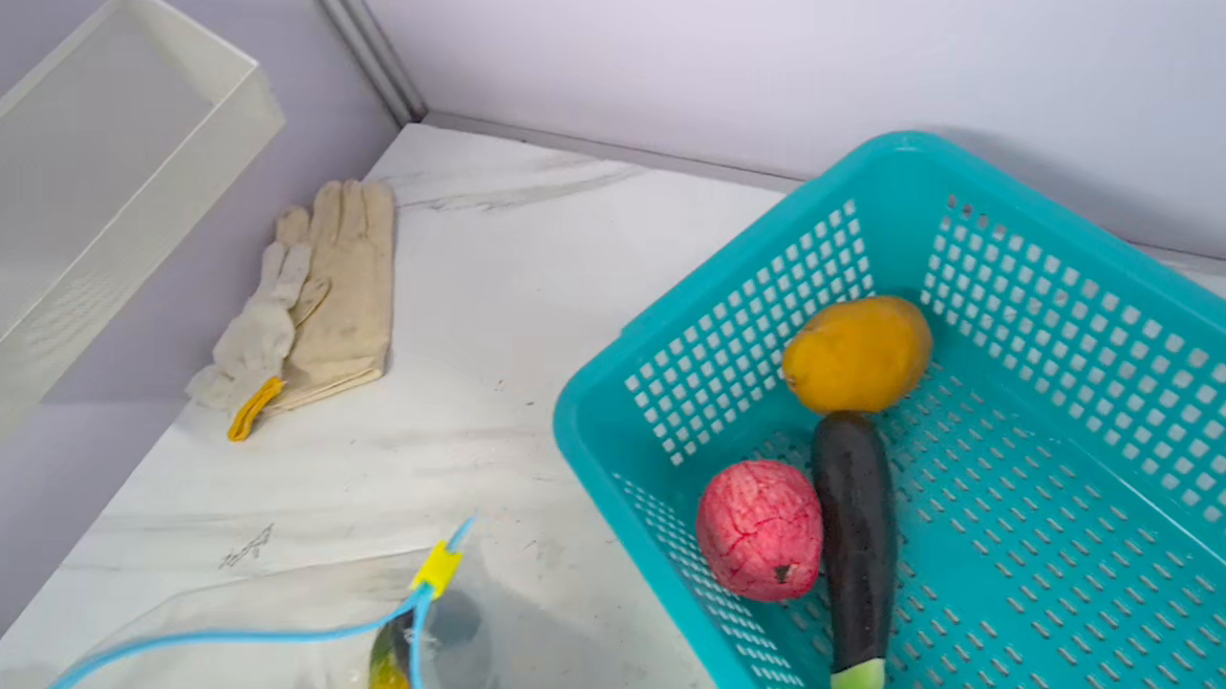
Q: If a horizontal line swept down the image from its top edge, which would it touch first, the eggplant or the mango?
A: the mango
Q: With y measured upward from the image's bottom edge, is the y of the eggplant less than the y of the mango?
A: yes
